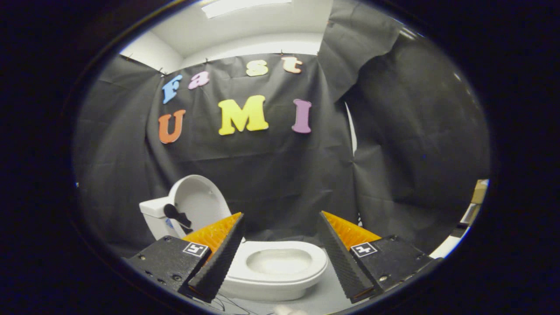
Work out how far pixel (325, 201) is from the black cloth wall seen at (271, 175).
50.2 centimetres
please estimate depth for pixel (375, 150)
72.7 centimetres
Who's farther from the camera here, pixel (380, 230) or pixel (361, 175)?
Pixel (361, 175)
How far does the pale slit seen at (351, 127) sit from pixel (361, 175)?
41.7 centimetres
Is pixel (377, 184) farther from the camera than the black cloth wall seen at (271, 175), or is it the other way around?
The black cloth wall seen at (271, 175)
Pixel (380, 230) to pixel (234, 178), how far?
112.9 centimetres
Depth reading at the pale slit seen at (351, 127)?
94.7 centimetres
